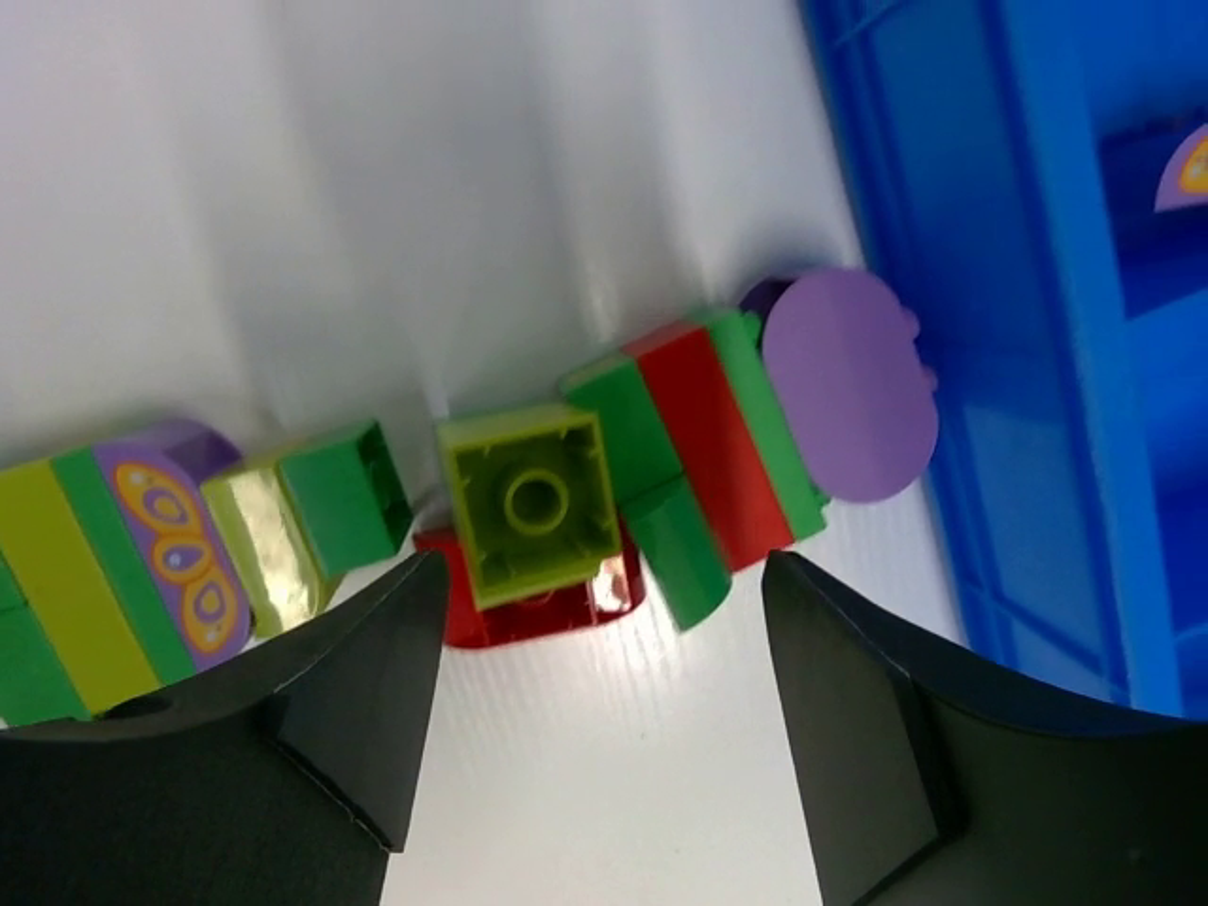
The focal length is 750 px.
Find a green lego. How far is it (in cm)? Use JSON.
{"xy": [525, 472], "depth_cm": 16.2}
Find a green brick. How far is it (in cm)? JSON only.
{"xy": [606, 387], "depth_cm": 18.2}
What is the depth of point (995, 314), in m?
0.164
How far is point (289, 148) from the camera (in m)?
0.187
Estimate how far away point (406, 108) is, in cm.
18.9
